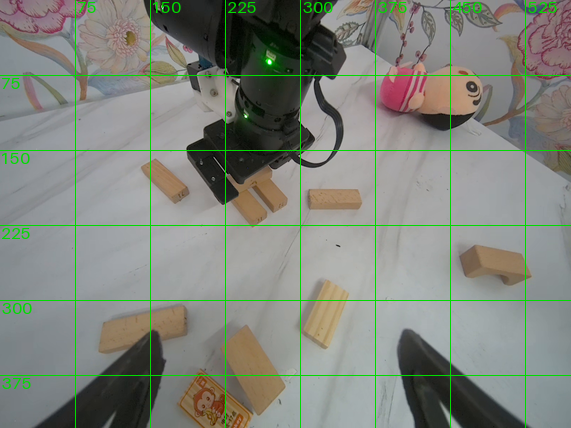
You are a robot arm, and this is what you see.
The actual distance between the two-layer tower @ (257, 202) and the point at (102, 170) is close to 23.8 centimetres.
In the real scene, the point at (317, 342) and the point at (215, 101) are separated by 26.7 centimetres, point to point.
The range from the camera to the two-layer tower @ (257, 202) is 32.8 centimetres.
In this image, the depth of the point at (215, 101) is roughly 26.8 centimetres.
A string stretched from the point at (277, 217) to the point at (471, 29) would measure 61.4 centimetres.
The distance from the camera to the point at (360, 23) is 69.5 centimetres.
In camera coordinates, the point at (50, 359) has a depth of 22.4 centimetres.
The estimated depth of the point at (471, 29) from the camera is 53.6 centimetres.
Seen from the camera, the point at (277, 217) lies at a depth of 33.6 centimetres.
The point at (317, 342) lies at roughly 25.0 centimetres from the camera.
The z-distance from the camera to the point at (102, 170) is 35.0 centimetres.
